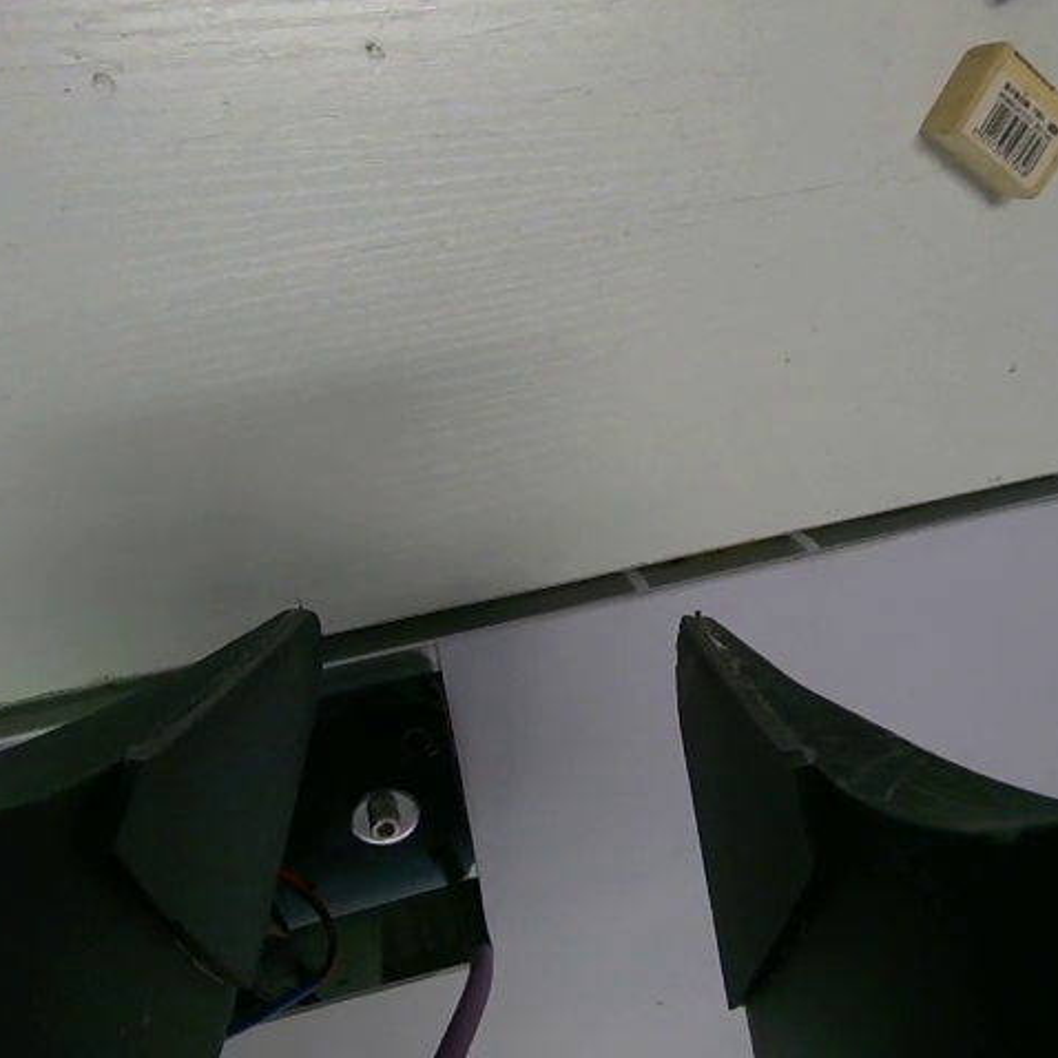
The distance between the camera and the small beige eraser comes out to 204 mm.
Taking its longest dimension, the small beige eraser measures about 34 mm.
